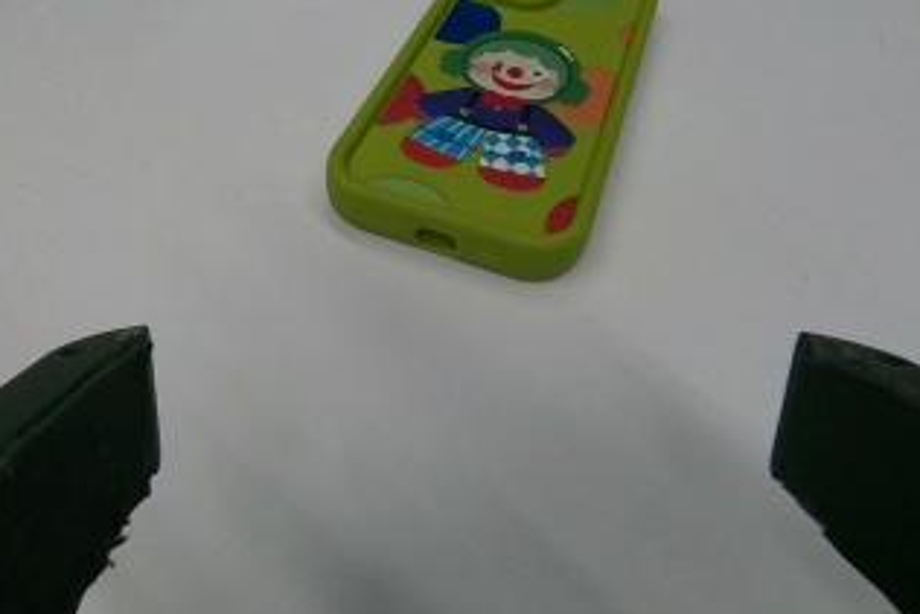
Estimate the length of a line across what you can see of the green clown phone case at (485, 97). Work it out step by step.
Actual size ≈ 7.4 cm
Endpoints: (390, 68), (616, 137)
Size in pixels = √((616 − 390)² + (137 − 68)²) = 236 px
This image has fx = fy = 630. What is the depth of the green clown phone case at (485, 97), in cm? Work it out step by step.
Distance = focal length × actual size / size in pixels = 630 × 7.4 / 236 = 19.8 cm
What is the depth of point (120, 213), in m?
0.18
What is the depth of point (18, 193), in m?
0.19
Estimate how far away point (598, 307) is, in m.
0.17
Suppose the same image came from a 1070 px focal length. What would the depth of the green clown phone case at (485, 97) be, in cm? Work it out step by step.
Distance = focal length × actual size / size in pixels = 1070 × 7.4 / 236 = 33.6 cm
